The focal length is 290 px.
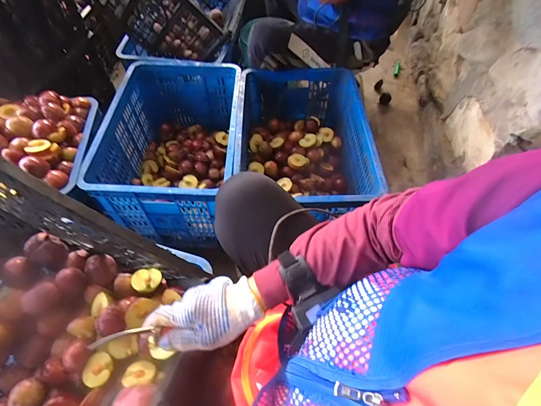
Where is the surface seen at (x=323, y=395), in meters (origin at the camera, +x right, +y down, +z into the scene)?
(0.045, 0.161, 0.246)

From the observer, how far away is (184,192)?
2.284 ft

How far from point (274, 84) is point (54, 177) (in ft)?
2.365

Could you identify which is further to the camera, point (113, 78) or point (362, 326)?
point (113, 78)

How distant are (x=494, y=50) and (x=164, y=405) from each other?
1.161m

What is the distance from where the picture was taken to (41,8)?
91.1 centimetres

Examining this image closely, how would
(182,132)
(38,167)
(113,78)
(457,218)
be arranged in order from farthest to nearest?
(113,78) > (182,132) > (38,167) > (457,218)

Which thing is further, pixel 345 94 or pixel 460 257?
pixel 345 94

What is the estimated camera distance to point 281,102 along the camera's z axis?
1103mm

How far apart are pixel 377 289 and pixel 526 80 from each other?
81.4 cm

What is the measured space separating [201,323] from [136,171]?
76.7 cm

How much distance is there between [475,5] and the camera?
3.088 feet

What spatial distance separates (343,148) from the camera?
3.369 feet

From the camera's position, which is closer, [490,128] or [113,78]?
[490,128]

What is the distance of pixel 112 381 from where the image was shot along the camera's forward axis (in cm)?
47.5

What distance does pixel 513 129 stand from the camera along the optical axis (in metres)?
0.725

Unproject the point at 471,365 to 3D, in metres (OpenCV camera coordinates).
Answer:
(0.106, 0.085, 0.154)

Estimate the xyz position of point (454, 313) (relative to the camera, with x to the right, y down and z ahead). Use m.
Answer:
(0.122, 0.073, 0.194)

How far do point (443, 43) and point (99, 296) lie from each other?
1.400 m

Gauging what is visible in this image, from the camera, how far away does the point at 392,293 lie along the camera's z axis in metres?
0.272

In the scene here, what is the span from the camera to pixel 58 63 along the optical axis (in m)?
1.028

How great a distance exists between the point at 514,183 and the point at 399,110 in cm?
125.7

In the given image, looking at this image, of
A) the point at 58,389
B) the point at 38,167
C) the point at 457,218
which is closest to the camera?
the point at 457,218
